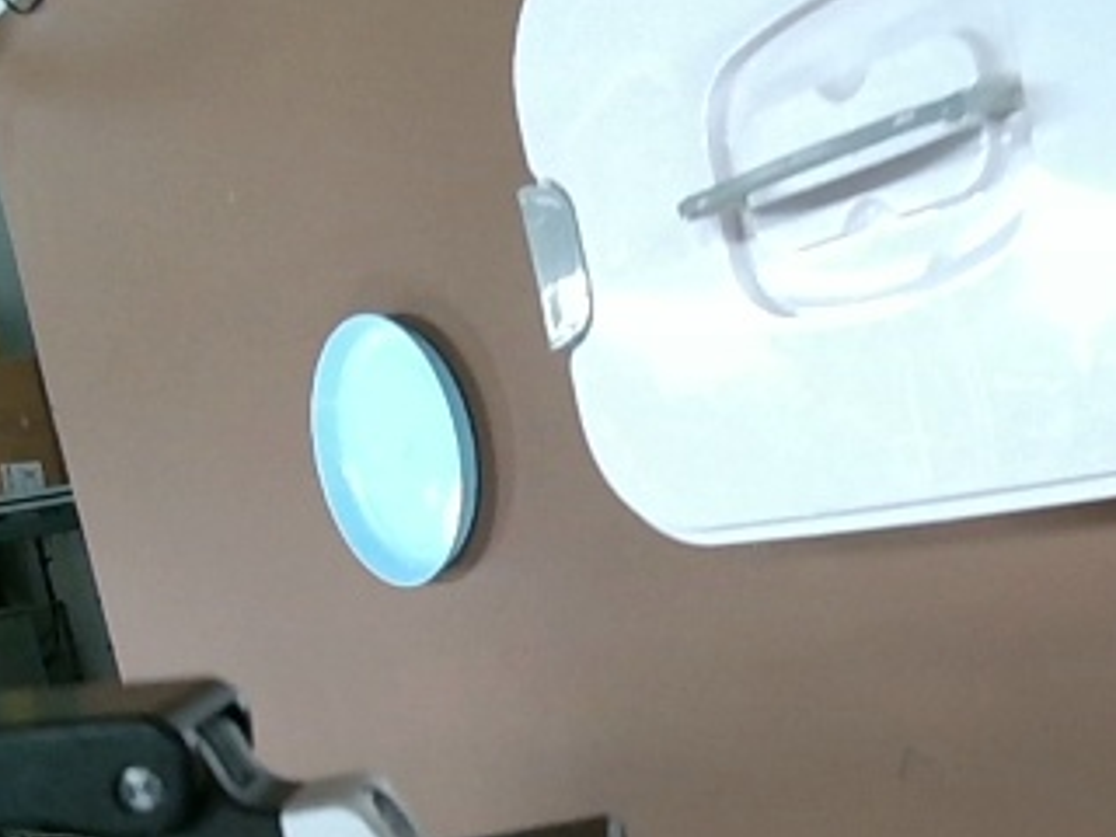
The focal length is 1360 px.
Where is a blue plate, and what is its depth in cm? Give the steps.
Position in the image: (392, 427)
Endpoints: (379, 316), (409, 583)
Span in the image = sqrt((409 - 379)^2 + (583 - 316)^2) = 269 px
Physical span: about 17.9 cm
Depth = focal length * physical span / span in the image = 1360 * 17.9 / 269 = 90.5 cm
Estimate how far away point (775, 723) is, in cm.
72.2
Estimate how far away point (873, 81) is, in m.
0.41
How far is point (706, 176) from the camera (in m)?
0.47
